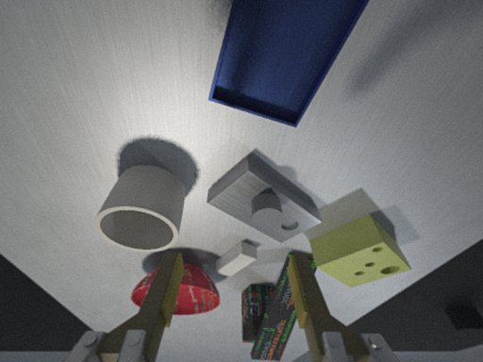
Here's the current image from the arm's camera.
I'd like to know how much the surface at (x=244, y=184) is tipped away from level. 0°
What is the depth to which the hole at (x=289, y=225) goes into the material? 0.3 cm
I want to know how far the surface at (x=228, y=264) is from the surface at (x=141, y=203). 15.5 cm
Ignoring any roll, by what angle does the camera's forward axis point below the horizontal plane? 46°
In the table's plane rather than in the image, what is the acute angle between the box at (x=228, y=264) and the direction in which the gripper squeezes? 56°
